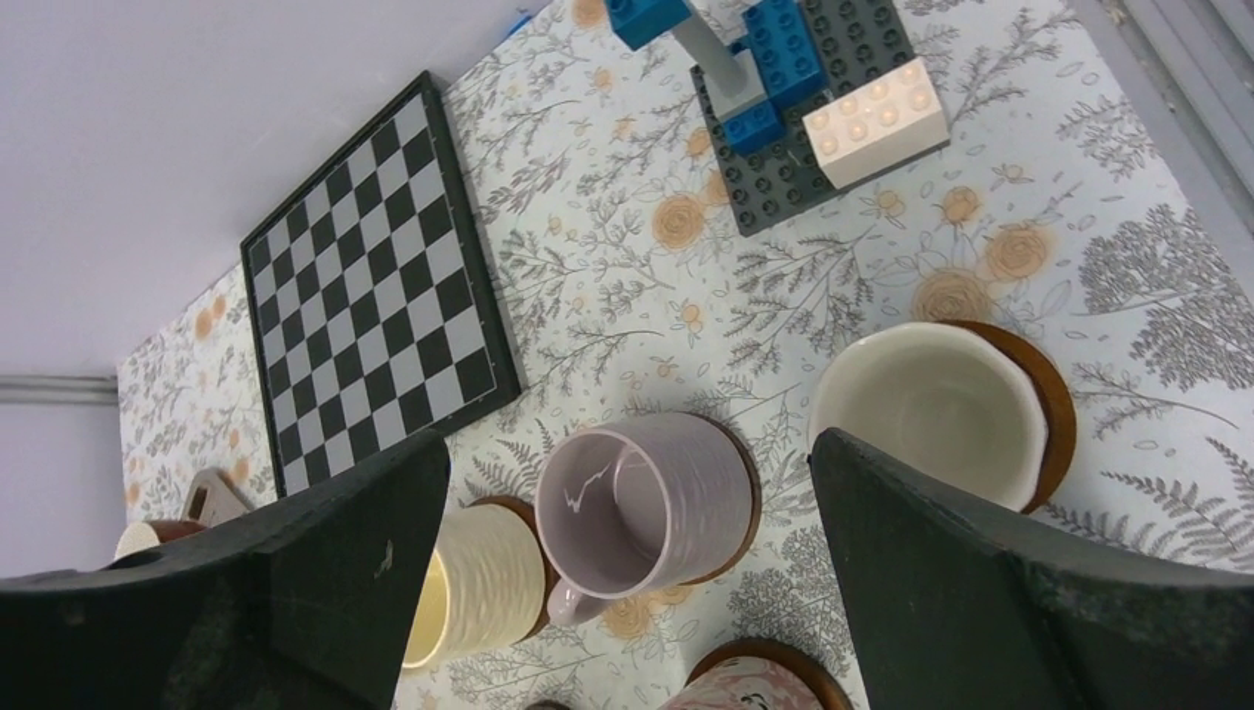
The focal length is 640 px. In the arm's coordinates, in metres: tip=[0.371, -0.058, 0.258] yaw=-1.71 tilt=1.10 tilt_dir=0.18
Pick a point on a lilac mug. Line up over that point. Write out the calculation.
Lilac mug: pixel (638, 521)
Spot straight below the gripper: (866, 445)
Error right in the image ~ -0.147 m
Error up in the image ~ -0.050 m
Image right, in the arm's axes = (cos(yaw), sin(yaw)) = (cos(-1.71), sin(-1.71)) = (-0.139, -0.990)
Image up, in the arm's axes = (-sin(yaw), cos(yaw)) = (0.990, -0.139)
Move = error right * image right + error up * image up = -0.147 * (-0.139, -0.990) + (-0.050) * (0.990, -0.139) = (-0.029, 0.152) m
Goal = tip + move = (0.371, -0.058) + (-0.029, 0.152) = (0.342, 0.094) m
Length of the move = sqrt((-0.029)**2 + 0.152**2) = 0.155 m
Lined up before moving (within 0.02 m)? 0.155 >= 0.02, so no
